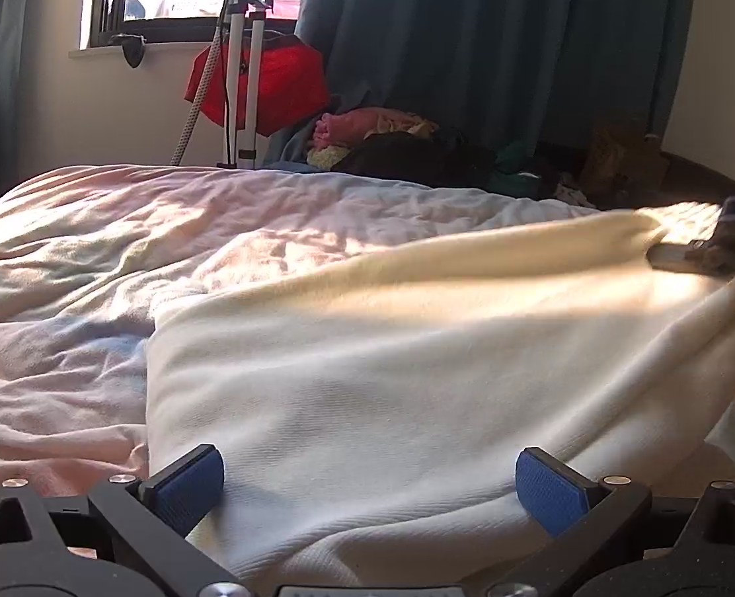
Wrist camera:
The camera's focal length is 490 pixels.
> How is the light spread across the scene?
It is uneven, with bright sunlit patches in some places and deep shadow in others.
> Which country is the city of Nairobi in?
Kenya
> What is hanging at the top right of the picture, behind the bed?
It is a dark blue-green curtain.
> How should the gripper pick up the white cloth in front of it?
Pinch a raised fold and lift gently.
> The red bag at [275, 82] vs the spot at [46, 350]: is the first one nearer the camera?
no
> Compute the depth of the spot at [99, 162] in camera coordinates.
The camera is 159.6 centimeters from the spot at [99, 162].
